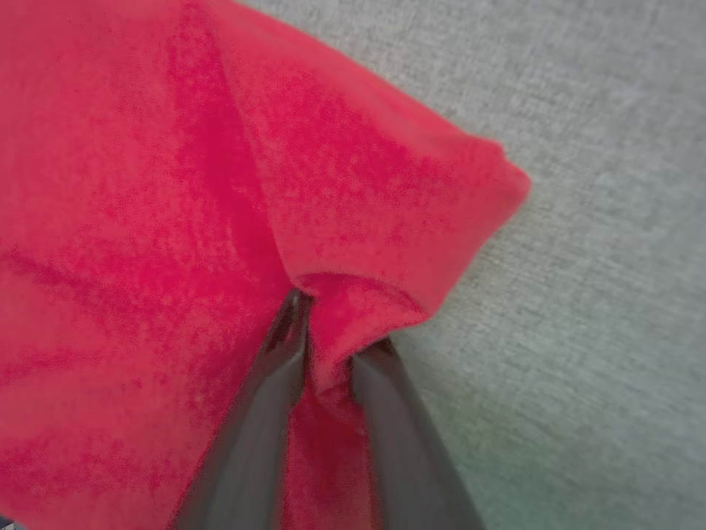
nearer to lens (the spot at [696, 124] / the garment located at [64, 220]) = spot at [696, 124]
the spot at [354, 69] to the garment located at [64, 220] dist (mm) = 97
depth of the spot at [655, 185] (mm) = 81
depth to the spot at [354, 69] (mm) = 86
